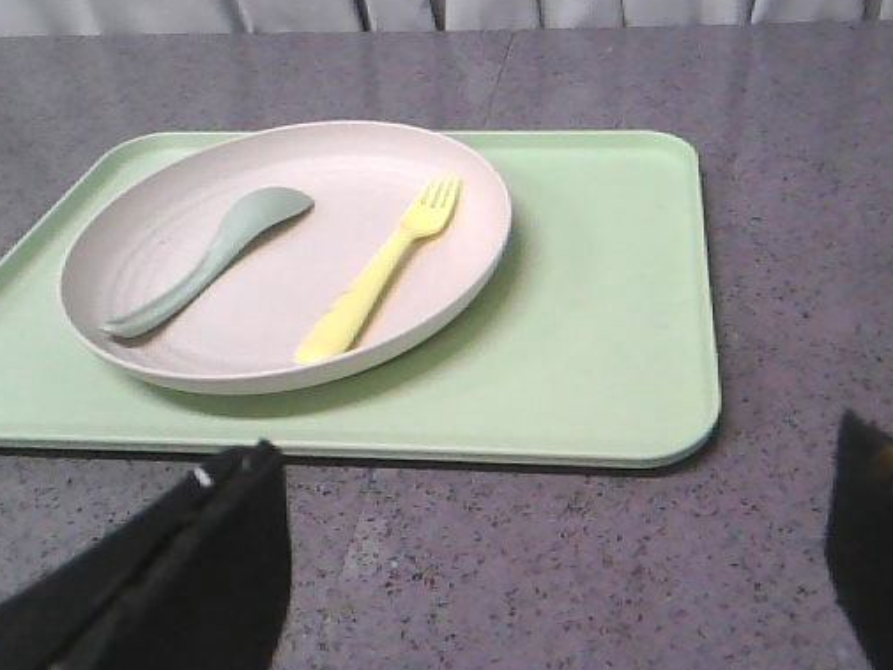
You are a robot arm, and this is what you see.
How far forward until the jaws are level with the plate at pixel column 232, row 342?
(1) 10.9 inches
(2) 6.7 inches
(1) 10.9 inches
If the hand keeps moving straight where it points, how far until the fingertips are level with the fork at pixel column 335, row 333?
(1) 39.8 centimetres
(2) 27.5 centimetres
(2) 27.5 centimetres
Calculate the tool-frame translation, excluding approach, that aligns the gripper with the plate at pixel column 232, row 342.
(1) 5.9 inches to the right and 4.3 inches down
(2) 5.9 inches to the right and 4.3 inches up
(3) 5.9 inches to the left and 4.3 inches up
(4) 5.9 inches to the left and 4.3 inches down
(4) 5.9 inches to the left and 4.3 inches down
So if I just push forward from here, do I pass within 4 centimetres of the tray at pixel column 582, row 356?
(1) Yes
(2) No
(2) No
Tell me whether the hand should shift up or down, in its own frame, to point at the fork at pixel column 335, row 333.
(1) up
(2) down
(2) down
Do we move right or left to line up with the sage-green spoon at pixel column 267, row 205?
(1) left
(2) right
(1) left
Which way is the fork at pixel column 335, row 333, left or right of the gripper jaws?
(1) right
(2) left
(2) left
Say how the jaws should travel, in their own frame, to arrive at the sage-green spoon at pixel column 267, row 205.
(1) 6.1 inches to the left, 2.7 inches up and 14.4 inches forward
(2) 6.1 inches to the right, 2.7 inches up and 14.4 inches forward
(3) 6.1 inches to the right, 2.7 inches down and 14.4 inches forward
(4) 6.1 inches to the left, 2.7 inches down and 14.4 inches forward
(4) 6.1 inches to the left, 2.7 inches down and 14.4 inches forward
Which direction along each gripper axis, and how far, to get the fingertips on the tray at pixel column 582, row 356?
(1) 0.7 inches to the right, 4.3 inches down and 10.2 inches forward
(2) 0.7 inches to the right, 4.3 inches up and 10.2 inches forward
(1) 0.7 inches to the right, 4.3 inches down and 10.2 inches forward
